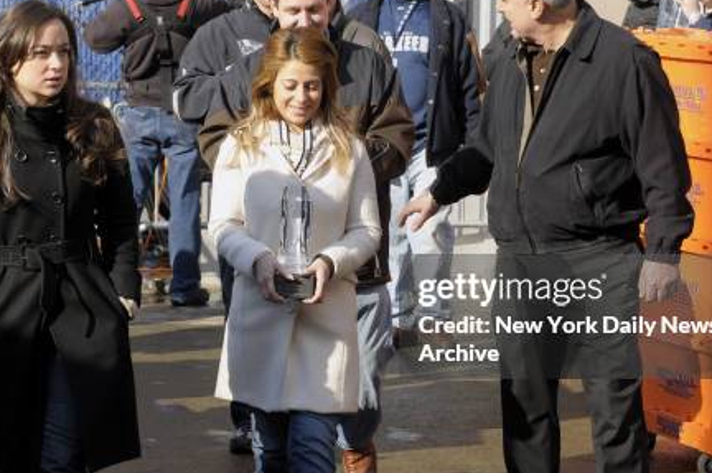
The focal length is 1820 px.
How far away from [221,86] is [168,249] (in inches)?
199

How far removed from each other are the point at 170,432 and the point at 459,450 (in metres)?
1.23

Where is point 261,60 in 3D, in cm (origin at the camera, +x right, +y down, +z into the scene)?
(-32, -60, 614)

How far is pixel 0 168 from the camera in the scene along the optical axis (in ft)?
16.9

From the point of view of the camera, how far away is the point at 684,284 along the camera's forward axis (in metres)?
6.70

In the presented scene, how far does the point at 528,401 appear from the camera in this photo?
5.65m

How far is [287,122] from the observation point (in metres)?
5.75

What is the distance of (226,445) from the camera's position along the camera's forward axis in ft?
24.6

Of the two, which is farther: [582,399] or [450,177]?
[582,399]

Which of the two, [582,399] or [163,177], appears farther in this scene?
[163,177]

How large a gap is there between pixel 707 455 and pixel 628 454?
1.69 m

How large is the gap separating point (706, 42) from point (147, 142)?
4994 millimetres

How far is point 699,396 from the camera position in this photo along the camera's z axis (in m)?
6.87

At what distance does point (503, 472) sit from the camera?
7214mm

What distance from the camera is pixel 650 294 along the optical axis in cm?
538

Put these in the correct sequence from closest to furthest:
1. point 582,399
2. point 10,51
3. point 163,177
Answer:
point 10,51, point 582,399, point 163,177

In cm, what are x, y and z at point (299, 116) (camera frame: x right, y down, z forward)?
(-18, -38, 569)

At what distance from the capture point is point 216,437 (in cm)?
764

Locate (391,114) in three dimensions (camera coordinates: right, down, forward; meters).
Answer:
(0.12, -0.43, 6.35)

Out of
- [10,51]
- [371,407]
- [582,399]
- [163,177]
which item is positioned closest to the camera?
[10,51]

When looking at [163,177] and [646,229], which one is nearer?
[646,229]

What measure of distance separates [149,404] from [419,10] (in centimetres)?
252

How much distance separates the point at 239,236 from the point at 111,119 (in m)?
0.57
